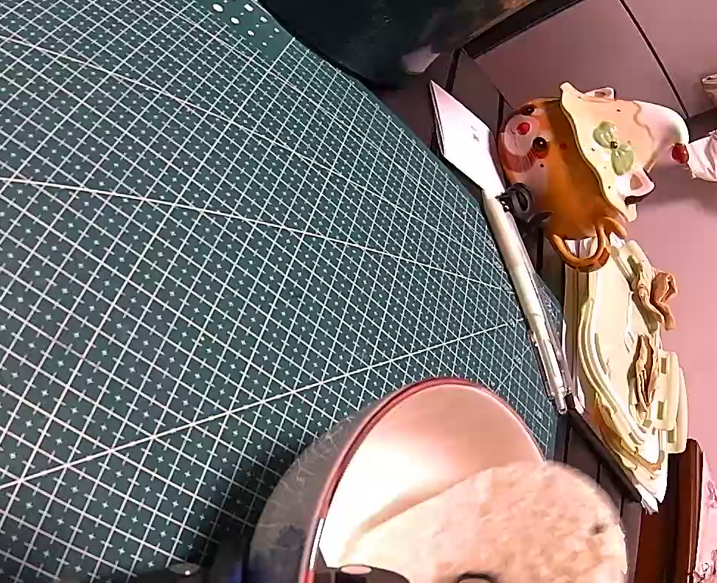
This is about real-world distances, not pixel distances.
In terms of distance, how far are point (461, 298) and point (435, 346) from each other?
4.2 centimetres

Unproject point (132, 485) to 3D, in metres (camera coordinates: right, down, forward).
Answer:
(-0.064, 0.054, 0.140)

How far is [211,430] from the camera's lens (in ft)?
0.542

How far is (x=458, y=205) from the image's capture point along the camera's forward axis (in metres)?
0.328

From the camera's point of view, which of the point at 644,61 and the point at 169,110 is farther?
the point at 644,61

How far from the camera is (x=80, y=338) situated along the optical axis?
145 millimetres

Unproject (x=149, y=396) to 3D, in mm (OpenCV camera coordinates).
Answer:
(-62, 31, 154)

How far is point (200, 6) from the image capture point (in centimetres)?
23.5

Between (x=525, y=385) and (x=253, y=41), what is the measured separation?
0.241 m

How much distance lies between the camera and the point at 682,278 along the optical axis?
1.436m

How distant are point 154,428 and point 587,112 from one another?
0.355m

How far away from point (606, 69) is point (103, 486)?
6.007ft

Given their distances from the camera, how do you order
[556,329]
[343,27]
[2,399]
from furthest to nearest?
[556,329]
[343,27]
[2,399]

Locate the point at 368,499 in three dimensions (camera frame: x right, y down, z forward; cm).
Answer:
(0.4, 6.2, 15.7)

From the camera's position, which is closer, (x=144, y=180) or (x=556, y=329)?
(x=144, y=180)

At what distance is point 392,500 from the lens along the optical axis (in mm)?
162

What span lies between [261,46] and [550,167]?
0.213m

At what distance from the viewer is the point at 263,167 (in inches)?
8.77

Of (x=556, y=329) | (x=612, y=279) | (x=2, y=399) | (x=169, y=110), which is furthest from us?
(x=612, y=279)

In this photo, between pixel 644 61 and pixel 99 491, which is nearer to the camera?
pixel 99 491

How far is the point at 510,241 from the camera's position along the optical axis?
34.5 centimetres

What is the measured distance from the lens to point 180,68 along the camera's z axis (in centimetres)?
21.1

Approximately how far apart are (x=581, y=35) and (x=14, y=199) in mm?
1739
